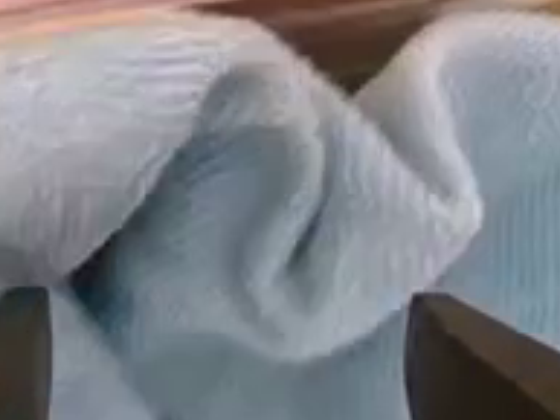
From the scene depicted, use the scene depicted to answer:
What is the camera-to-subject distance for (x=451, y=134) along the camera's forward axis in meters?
0.134

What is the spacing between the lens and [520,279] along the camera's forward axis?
0.145 meters

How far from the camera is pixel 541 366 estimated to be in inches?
3.51

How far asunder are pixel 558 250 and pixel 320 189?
3.9 cm

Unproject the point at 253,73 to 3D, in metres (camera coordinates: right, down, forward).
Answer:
(-0.004, -0.017, 0.117)

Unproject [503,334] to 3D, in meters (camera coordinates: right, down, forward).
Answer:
(0.021, 0.012, 0.097)

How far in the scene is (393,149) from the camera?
132 millimetres

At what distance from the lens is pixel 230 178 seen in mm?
124

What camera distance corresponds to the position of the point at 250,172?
0.124m

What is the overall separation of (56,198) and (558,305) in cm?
7.6

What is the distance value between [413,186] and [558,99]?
0.026 meters

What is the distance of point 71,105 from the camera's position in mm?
109

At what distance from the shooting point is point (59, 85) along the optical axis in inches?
4.31

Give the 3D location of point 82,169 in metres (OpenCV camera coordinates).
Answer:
(-0.024, -0.005, 0.110)

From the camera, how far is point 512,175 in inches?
5.57
